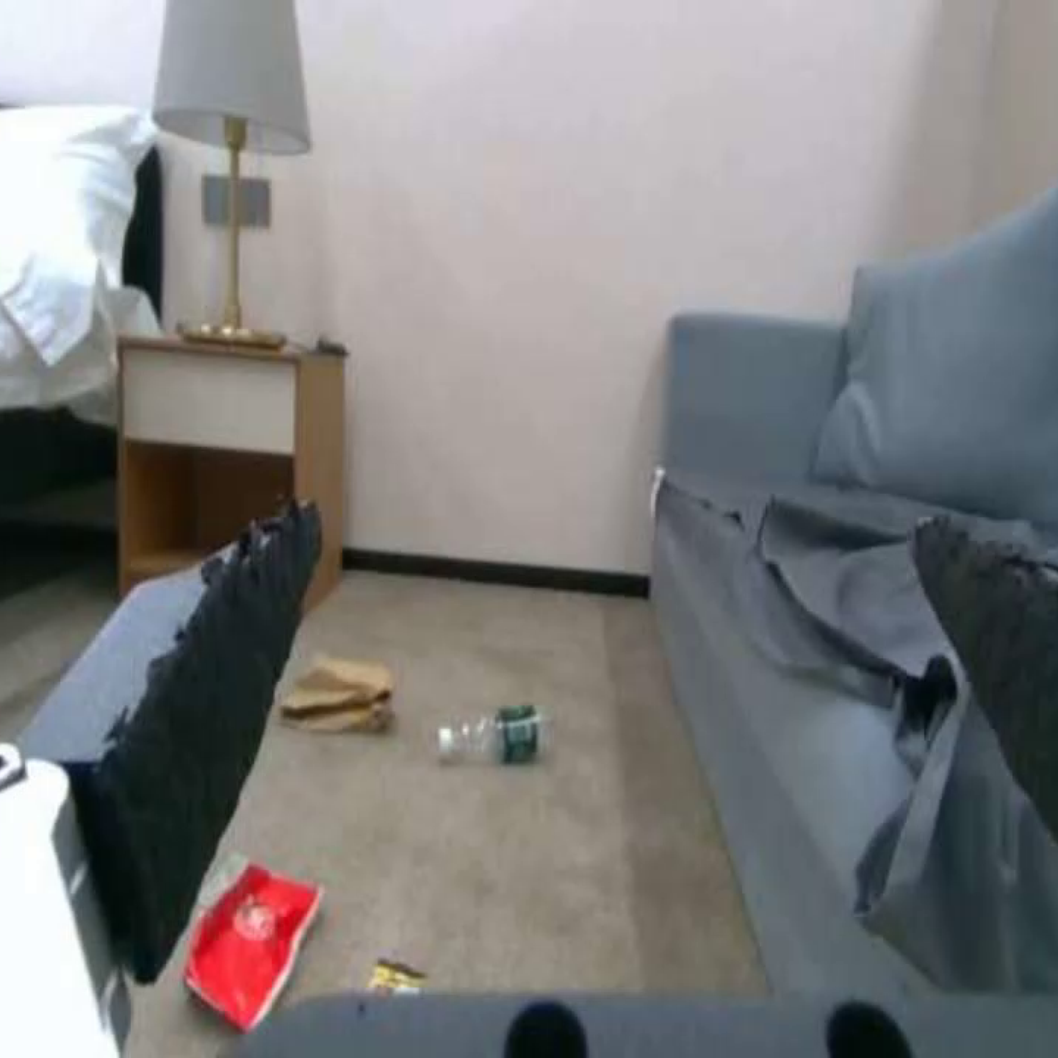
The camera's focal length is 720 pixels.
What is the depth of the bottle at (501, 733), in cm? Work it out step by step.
Physical size: about 15.2 cm
Opposite edges: (438, 733), (538, 733)
Apparent size = 538 - 438 = 100 px
Distance = focal length * physical size / apparent size = 720 * 15.2 / 100 = 109.4 cm
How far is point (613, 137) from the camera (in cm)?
180.5
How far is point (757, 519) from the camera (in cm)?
94.3
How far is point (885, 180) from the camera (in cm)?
181.0
